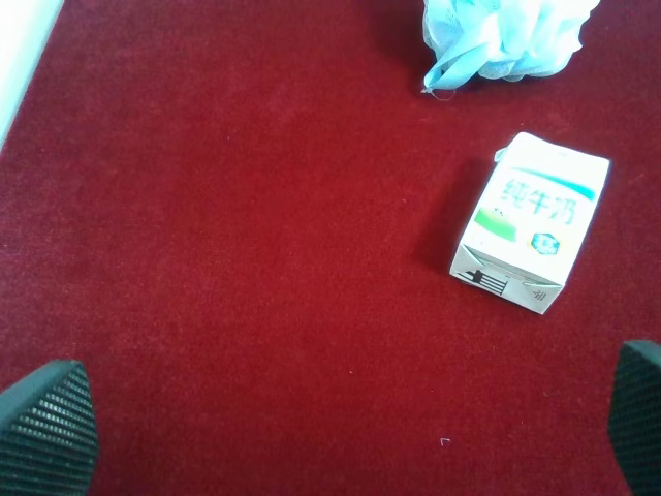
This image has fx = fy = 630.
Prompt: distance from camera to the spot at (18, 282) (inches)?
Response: Roughly 16 inches.

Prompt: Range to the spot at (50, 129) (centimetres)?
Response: Roughly 48 centimetres.

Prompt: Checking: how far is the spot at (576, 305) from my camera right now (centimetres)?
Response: Roughly 39 centimetres.

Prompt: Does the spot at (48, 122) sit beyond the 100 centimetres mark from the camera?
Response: No.

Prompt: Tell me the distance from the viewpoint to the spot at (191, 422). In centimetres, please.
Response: Roughly 36 centimetres.

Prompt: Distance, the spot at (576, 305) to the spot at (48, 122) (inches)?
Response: Roughly 16 inches.

